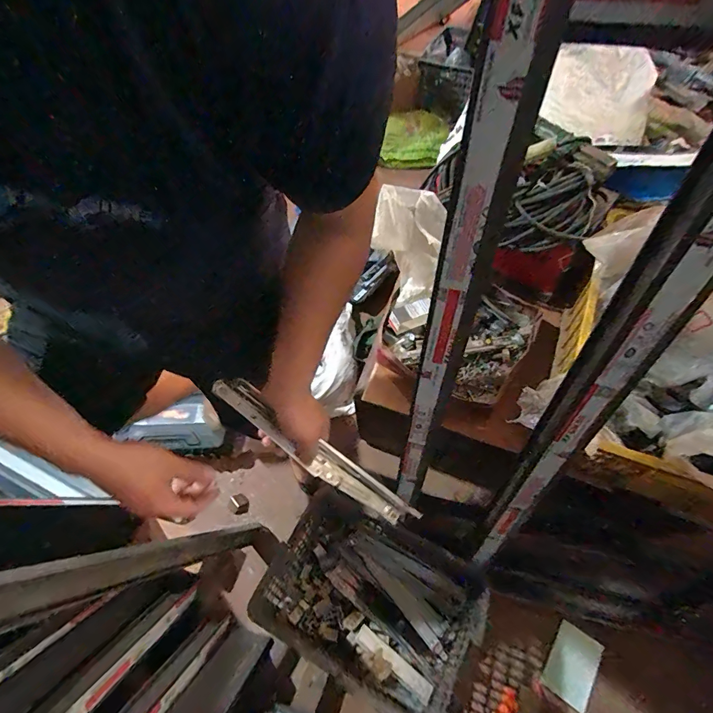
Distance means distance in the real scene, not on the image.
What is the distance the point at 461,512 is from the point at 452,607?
0.281 metres

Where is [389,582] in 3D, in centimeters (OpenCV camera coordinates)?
(8.4, 57.3, 99.5)

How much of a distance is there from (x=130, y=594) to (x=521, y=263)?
125.4 centimetres

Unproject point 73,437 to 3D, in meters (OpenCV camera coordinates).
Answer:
(-0.306, 0.088, 0.424)

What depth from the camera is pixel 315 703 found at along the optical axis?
93.1 centimetres

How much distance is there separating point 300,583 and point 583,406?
880 millimetres

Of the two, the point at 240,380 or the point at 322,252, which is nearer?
the point at 322,252

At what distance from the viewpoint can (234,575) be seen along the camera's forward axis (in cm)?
113.2

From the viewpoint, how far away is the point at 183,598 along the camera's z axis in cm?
98.0

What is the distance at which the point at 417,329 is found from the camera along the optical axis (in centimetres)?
97.3

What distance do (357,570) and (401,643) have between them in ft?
0.608

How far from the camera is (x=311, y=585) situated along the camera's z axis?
40.73 inches

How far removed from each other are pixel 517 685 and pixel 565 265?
1.038m

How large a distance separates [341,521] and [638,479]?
0.708 m

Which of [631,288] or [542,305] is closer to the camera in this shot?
[631,288]

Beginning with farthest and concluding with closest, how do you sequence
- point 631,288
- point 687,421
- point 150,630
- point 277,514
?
point 277,514, point 150,630, point 687,421, point 631,288

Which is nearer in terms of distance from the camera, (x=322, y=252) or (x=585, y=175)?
(x=322, y=252)

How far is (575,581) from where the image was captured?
104.9 centimetres

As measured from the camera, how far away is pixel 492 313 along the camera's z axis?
3.151 feet

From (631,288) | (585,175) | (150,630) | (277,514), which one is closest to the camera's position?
(631,288)

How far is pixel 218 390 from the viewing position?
1.838 ft

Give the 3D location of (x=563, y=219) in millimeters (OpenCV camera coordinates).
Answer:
(439, -291, 831)

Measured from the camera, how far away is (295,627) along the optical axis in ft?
3.216
